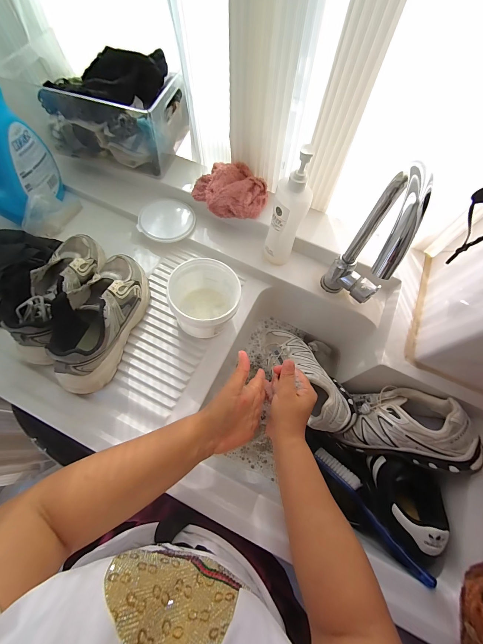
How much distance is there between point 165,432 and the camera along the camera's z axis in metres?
0.33

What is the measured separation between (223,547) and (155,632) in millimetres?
185

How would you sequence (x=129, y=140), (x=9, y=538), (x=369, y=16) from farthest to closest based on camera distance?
(x=129, y=140), (x=369, y=16), (x=9, y=538)

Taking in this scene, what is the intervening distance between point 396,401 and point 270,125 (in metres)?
0.56

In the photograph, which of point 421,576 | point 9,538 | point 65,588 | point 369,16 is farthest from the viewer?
point 421,576

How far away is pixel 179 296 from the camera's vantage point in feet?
1.68

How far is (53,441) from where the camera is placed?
73.4 centimetres

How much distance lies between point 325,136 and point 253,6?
0.644 ft

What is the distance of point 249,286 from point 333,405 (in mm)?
291

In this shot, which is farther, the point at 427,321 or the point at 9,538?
the point at 427,321

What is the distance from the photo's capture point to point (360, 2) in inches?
12.49

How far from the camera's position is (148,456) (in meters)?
0.31

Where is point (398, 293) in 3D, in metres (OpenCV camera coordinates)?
(0.320, -0.058, 0.540)

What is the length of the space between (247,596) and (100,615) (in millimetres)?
125

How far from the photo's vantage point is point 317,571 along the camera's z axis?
294 millimetres

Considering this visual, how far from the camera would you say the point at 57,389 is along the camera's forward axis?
450 mm

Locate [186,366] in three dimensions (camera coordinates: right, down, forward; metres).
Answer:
(-0.100, 0.081, 0.488)

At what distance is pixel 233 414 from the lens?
340 millimetres

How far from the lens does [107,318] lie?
16.06 inches

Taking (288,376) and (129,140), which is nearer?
(288,376)

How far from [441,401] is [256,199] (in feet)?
1.71

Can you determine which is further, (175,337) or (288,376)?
(175,337)

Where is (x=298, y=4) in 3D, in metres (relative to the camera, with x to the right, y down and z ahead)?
(0.071, -0.399, 0.333)
